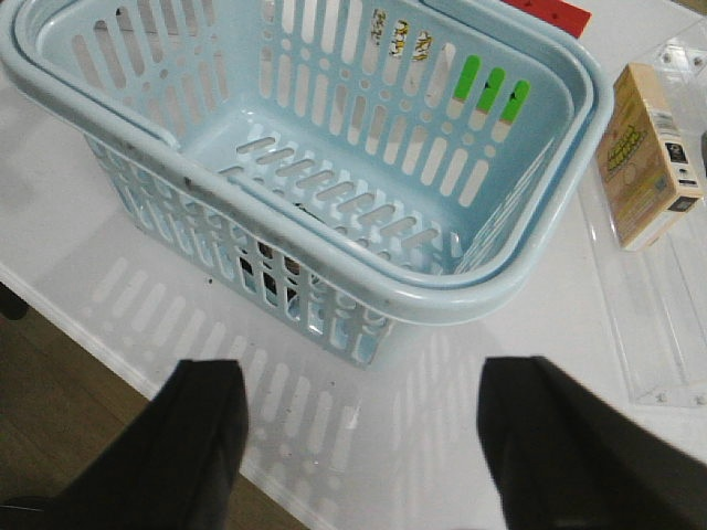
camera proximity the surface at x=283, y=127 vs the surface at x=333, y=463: the surface at x=333, y=463
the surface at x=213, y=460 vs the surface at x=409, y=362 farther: the surface at x=409, y=362
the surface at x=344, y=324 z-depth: 37.2cm
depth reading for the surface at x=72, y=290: 41.0cm
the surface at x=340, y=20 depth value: 40.4cm
